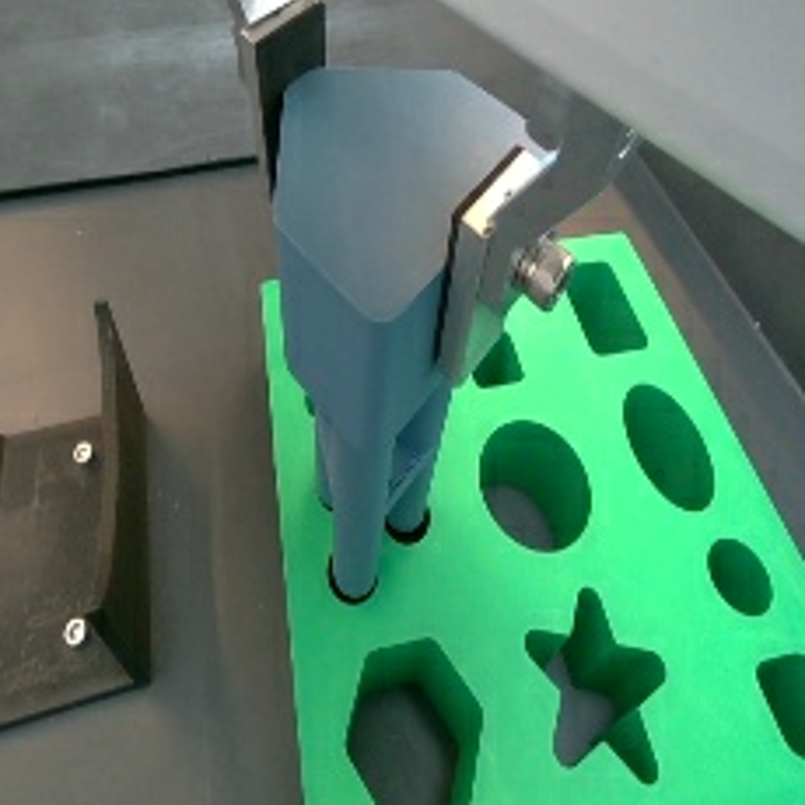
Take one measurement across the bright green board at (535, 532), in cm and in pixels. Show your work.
Actual size ≈ 22.8 cm
Endpoints: (286, 553), (775, 513)
Apparent size = sqrt((775 - 286)^2 + (553 - 513)^2) = 491 px
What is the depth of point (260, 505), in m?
0.302
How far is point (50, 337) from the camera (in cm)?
35.2
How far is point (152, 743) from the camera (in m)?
0.245
